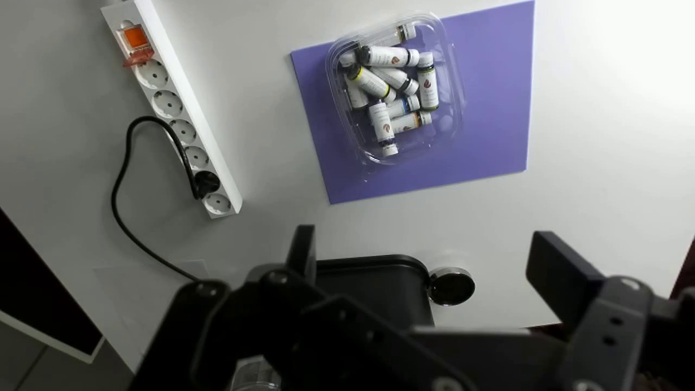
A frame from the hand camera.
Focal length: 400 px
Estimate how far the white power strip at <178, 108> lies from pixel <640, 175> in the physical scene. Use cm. 73.7 centimetres
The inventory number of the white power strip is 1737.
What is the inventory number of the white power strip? The white power strip's inventory number is 1737.
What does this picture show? It shows a table seen from above a robot gripper, with a clear container of small vials on a purple sheet and a white power strip beside it.
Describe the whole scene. A clear plastic container full of small white-labelled vials sits on a purple sheet on a pale table. To the left is a white power strip with an orange switch and a black plug in one of its sockets. Dark gripper parts fill the bottom of the view, partly covering a black tray and a small round dark object.
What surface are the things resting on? A pale white or grey tabletop
